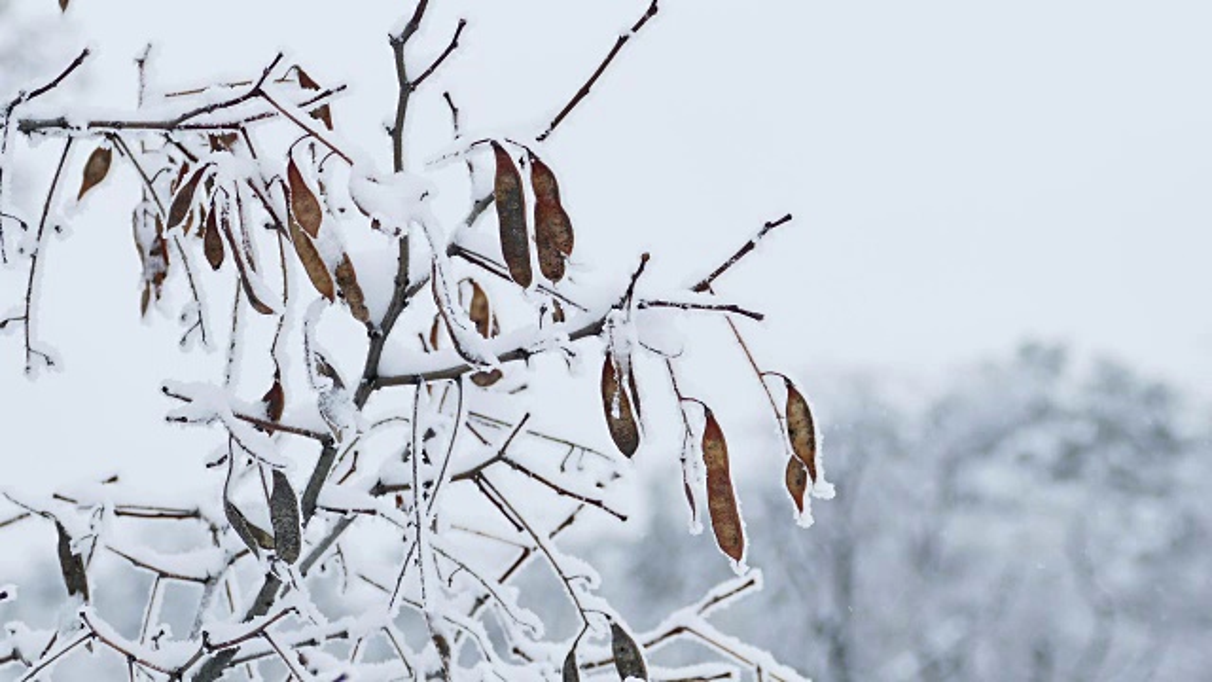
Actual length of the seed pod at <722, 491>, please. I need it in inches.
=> close to 3.1 in
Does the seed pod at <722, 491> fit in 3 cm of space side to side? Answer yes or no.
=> Yes
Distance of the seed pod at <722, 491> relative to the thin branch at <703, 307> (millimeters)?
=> It comes to 95 mm.
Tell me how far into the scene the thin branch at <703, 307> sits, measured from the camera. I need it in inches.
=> Around 38.5 in.
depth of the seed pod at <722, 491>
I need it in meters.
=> The camera is 0.974 m from the seed pod at <722, 491>.
